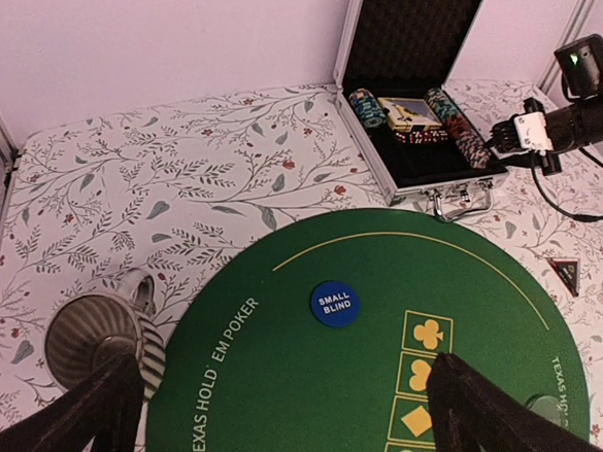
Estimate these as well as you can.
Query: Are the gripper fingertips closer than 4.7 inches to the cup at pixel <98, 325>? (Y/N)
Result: N
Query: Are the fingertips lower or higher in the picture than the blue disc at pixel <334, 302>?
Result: lower
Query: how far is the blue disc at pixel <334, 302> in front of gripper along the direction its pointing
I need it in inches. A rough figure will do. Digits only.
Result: 8
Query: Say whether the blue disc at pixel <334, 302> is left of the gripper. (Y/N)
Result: N
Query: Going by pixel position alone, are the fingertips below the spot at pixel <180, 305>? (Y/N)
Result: Y
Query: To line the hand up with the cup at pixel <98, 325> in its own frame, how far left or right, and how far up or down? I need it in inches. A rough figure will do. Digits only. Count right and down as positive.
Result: -6, 5
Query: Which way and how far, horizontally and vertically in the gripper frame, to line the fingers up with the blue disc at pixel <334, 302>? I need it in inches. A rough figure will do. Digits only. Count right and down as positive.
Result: 2, 6
